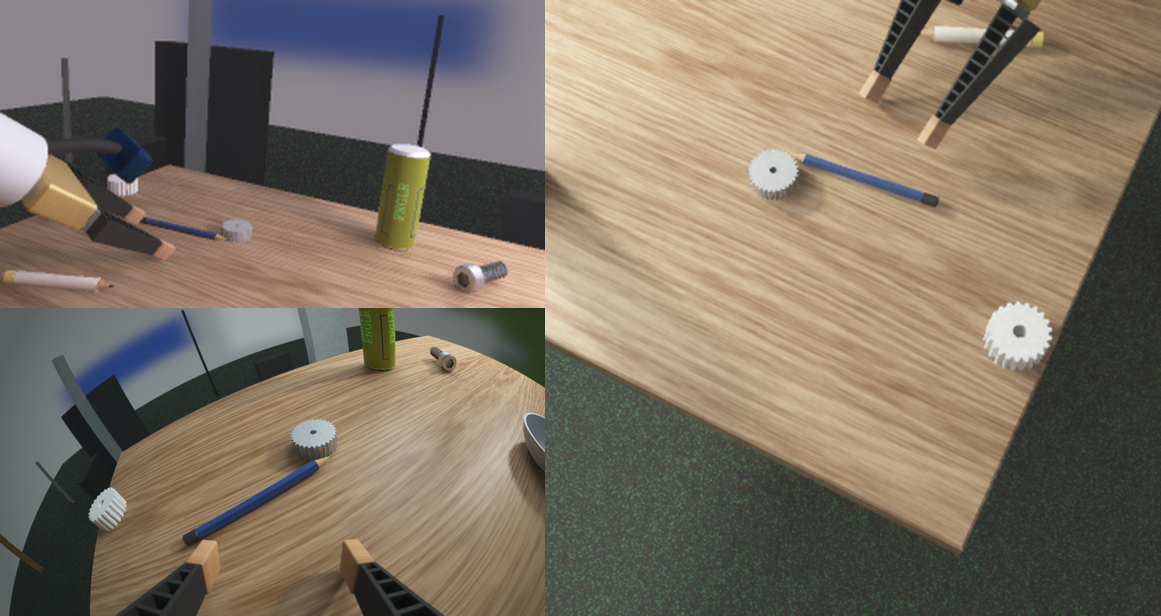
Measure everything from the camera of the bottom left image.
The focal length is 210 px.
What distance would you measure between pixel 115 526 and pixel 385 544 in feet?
0.80

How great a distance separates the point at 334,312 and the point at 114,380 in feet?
8.87

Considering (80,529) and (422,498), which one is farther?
(80,529)

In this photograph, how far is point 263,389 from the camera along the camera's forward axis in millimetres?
306

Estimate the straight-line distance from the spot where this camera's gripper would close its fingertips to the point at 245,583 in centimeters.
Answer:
3.2

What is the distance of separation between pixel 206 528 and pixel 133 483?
0.496ft

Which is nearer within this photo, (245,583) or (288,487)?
(245,583)

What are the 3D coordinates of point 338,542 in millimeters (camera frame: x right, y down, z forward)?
(40, 48, 116)

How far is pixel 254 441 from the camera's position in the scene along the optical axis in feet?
0.69

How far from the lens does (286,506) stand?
0.477ft

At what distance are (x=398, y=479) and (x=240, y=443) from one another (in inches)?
6.07

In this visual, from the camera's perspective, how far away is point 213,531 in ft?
0.45

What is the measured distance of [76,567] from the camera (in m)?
1.12

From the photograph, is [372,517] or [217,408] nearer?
[372,517]

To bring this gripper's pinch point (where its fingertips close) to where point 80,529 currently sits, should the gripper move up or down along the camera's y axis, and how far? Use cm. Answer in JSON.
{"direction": "down", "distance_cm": 66.7}

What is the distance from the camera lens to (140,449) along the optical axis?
0.919 ft

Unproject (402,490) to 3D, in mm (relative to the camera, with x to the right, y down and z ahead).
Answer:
(92, 20, 126)

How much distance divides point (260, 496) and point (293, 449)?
0.06 metres

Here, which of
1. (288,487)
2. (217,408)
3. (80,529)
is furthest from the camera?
(80,529)

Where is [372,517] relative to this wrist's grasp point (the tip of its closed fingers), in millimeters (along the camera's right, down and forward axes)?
(60, -15, 19)

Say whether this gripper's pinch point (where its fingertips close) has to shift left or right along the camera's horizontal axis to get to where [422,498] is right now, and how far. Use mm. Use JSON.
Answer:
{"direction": "right", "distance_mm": 100}

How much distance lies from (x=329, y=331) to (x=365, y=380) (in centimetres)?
248.2

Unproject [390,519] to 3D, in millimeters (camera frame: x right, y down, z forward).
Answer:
(75, 37, 115)

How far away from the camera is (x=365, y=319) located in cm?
22.3

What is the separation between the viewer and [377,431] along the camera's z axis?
17.6 centimetres

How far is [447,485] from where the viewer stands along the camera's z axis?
0.377 feet

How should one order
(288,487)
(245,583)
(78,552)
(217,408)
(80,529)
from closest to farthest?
(245,583) → (288,487) → (217,408) → (78,552) → (80,529)
